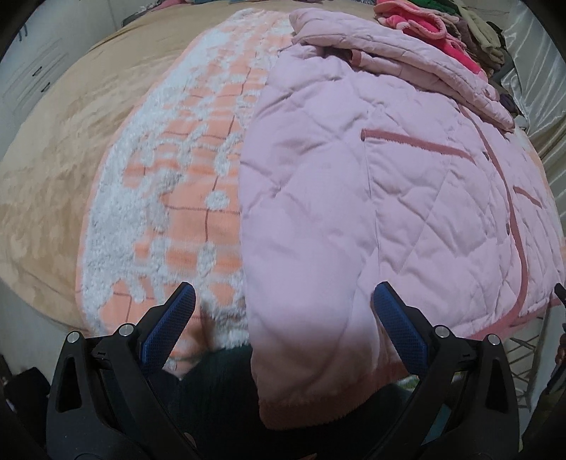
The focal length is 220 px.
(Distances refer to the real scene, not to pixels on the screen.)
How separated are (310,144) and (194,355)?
0.170 meters

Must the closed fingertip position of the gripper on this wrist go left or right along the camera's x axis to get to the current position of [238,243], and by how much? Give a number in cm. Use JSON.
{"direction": "left", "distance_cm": 2.9}

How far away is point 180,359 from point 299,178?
0.144 metres

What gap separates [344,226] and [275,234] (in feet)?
0.141

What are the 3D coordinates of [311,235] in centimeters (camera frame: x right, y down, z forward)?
(1.6, 0.6, 11.8)

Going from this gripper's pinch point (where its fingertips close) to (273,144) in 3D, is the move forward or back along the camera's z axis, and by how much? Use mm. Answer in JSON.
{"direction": "forward", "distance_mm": 22}

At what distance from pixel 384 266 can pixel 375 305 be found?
3.2cm

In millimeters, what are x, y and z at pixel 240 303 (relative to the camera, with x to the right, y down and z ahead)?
(-27, 51, 133)

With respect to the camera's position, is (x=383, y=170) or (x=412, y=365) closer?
(x=412, y=365)

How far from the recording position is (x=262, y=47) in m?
0.283

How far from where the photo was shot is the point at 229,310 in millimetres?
130

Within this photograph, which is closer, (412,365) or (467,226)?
(412,365)

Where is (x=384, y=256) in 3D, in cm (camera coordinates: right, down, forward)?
(6.6, 2.0, 13.0)

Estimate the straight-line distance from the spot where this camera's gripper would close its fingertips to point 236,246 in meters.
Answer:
0.039

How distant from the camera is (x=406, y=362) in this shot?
6.6cm

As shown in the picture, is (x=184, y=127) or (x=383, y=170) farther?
(x=184, y=127)

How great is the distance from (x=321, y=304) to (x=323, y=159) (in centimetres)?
10.2

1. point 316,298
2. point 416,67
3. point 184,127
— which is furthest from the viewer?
point 416,67

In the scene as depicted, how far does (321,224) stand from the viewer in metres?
0.124

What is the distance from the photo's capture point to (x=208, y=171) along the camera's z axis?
165 mm

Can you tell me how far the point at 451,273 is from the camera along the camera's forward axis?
121 millimetres

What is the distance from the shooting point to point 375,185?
0.145 meters

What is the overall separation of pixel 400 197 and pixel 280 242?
9.6cm

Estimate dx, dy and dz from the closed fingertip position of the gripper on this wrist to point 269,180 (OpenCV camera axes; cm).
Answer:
(-0.8, -6.2, 0.3)

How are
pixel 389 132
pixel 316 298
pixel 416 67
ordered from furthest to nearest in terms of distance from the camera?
pixel 416 67 > pixel 389 132 > pixel 316 298

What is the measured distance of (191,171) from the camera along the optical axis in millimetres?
163

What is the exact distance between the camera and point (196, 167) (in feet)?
0.543
